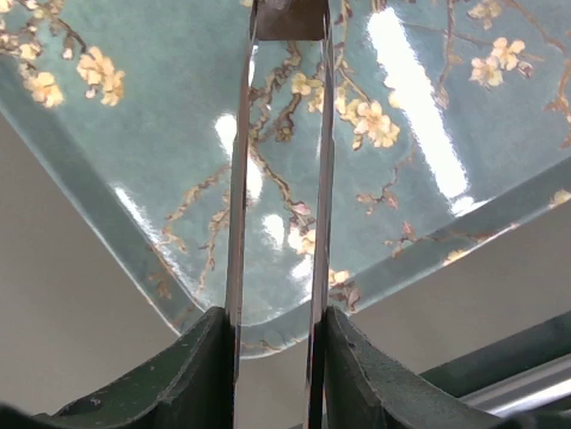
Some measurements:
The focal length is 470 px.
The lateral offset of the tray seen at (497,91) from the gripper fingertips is 9.8cm right.
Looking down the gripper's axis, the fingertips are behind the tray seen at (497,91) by 10.8cm.
